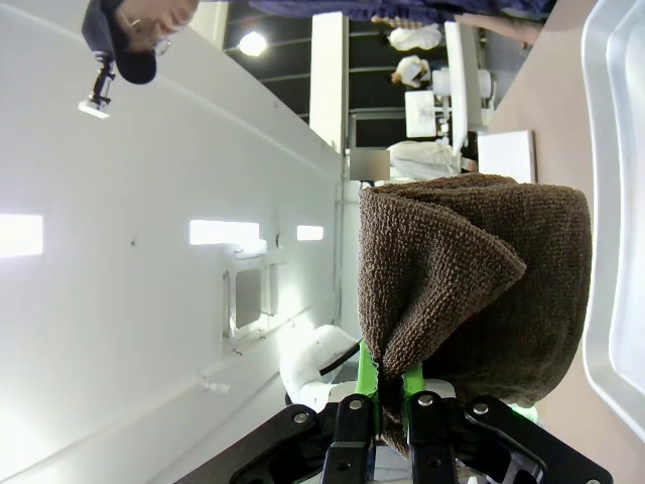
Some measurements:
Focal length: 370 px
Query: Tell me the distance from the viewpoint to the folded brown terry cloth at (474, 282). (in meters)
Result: 0.106
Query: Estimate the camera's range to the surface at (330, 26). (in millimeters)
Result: 5314
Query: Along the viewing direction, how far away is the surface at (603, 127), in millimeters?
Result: 265
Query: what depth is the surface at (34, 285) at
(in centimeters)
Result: 137.1
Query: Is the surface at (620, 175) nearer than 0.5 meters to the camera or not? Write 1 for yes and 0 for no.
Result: 1
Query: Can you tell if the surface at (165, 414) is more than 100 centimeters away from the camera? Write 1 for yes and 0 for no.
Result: 1
